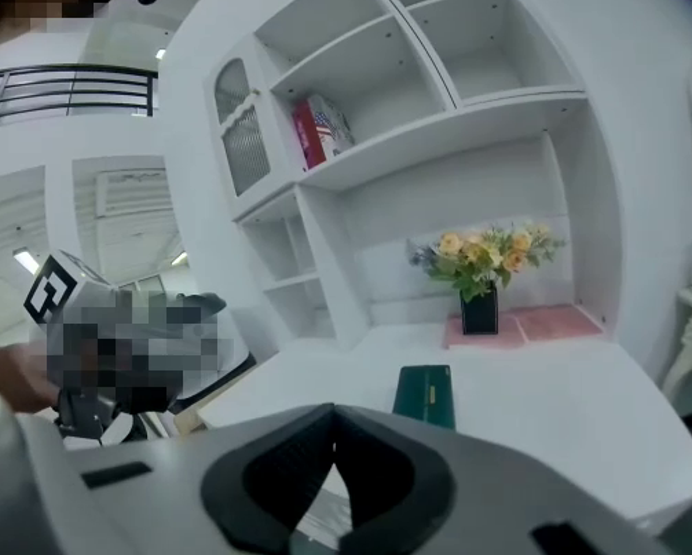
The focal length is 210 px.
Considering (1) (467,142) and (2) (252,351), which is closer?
(1) (467,142)

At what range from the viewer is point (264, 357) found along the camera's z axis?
1195 millimetres

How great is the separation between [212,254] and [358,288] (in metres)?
1.030

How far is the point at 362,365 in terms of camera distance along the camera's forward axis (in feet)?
1.683

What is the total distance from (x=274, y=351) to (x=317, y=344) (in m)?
0.552

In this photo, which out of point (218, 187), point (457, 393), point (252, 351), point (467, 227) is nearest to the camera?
point (457, 393)

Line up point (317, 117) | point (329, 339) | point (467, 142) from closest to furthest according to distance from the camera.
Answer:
point (467, 142), point (317, 117), point (329, 339)

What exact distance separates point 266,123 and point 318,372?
0.718 meters

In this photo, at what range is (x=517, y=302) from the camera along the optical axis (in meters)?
0.536

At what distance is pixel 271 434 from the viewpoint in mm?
70

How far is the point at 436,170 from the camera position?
590 mm

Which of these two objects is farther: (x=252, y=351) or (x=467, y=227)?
(x=252, y=351)

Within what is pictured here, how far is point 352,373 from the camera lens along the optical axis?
1.591 feet

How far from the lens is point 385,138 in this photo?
1.338 feet

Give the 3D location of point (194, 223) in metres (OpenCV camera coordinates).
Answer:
(-1.036, -0.399, 1.246)

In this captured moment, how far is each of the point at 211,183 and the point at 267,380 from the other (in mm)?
1140

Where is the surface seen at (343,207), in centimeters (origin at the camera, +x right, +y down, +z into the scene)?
(-0.9, -25.6, 74.8)

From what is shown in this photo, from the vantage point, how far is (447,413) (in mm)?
214

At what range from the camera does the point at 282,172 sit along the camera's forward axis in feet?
1.725

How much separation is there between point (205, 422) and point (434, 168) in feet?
3.143

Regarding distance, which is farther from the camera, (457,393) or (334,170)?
(334,170)

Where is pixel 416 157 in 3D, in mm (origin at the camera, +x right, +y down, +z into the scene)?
(199, -345, 551)

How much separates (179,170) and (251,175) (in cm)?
122.9
